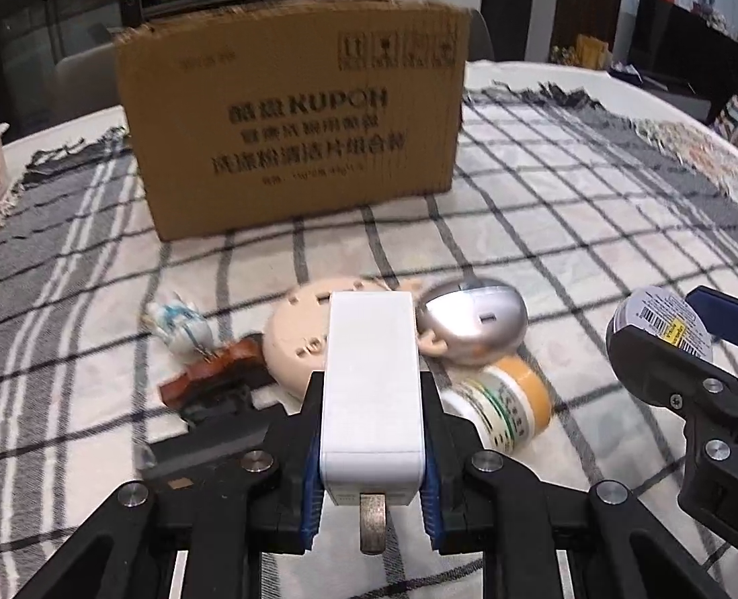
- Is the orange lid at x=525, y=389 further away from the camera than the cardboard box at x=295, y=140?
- no
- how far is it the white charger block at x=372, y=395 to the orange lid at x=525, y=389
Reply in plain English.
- About 92 mm.
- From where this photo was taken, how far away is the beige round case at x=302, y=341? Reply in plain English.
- Approximately 183 mm.
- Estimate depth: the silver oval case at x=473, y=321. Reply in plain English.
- The silver oval case at x=473, y=321 sits about 199 mm away.
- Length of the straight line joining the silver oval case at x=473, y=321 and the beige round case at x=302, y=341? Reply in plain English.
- Roughly 83 mm.
